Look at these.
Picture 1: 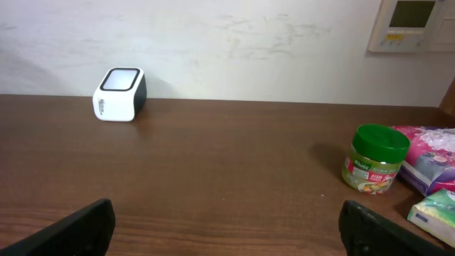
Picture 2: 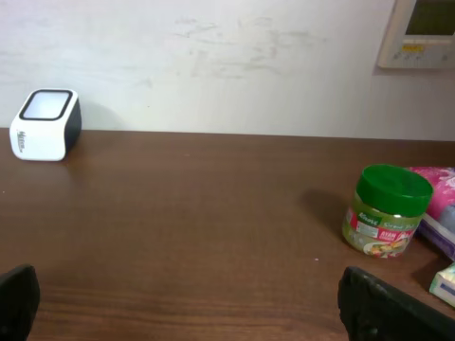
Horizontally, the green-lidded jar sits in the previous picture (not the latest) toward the right.
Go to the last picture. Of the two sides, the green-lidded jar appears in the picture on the right.
